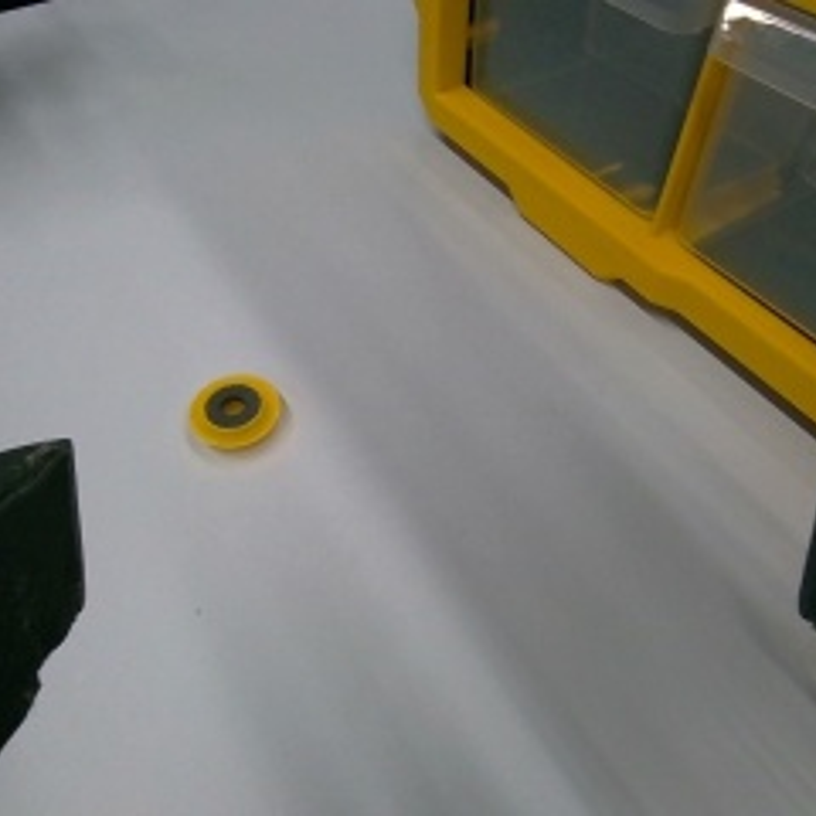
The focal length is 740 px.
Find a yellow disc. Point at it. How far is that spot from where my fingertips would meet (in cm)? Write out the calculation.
Where the fingertips would meet: at (424, 451), depth ≈ 11.2 cm
Yellow disc: at (232, 416), depth ≈ 23.9 cm
Ahead = object depth - fingertip depth = 23.9 - 11.2 = 12.7 cm
Right of the fingertips ≈ -5.2 cm
Down from the fingertips ≈ -0.4 cm
Straight-line distance = √(ahead² + right² + down²) = √(12.7² + (-5.2)² + (-0.4)²) = 13.7 cm
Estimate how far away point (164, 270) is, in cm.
29.3
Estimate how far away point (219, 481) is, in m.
0.23
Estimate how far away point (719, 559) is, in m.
0.21
